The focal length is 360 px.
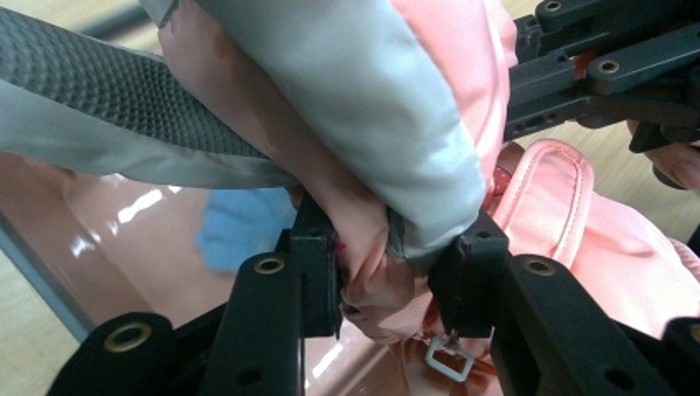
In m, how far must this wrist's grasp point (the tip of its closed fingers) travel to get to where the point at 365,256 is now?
0.03

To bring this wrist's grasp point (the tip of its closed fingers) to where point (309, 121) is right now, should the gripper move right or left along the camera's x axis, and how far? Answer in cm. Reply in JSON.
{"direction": "left", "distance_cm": 1.7}

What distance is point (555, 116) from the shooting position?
0.376ft

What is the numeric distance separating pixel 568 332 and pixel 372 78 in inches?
1.97

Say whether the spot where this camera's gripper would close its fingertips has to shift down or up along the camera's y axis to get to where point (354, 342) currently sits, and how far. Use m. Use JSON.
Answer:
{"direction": "down", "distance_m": 0.092}

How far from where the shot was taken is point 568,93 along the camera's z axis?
0.11 metres

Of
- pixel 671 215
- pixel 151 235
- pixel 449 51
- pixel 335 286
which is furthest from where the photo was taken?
pixel 671 215

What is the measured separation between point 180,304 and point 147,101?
17.4 centimetres

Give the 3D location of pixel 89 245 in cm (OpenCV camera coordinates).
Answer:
(-15.8, 2.8, 21.6)

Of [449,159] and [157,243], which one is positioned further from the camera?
[157,243]

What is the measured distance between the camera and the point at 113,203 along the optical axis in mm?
231

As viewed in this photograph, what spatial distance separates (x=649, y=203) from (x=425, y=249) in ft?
1.33

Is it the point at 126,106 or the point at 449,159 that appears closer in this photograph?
the point at 449,159

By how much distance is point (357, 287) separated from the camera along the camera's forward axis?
3.57 inches

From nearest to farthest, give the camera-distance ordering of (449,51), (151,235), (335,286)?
1. (449,51)
2. (335,286)
3. (151,235)

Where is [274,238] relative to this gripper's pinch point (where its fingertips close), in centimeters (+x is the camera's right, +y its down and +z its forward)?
(-6.3, 2.1, 14.0)

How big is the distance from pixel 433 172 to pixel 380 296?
39 millimetres

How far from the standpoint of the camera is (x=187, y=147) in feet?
0.31

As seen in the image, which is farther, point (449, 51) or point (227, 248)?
point (227, 248)

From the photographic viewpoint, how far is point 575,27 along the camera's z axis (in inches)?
4.88

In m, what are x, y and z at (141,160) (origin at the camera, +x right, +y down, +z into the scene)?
(-0.054, -0.010, 0.092)

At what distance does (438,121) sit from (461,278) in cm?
3.5

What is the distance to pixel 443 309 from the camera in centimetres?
8.5

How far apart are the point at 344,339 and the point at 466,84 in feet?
0.71

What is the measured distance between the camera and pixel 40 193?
0.20 m

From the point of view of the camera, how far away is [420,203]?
7.2 centimetres

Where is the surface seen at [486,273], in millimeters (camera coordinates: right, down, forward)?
(29, 16, 77)
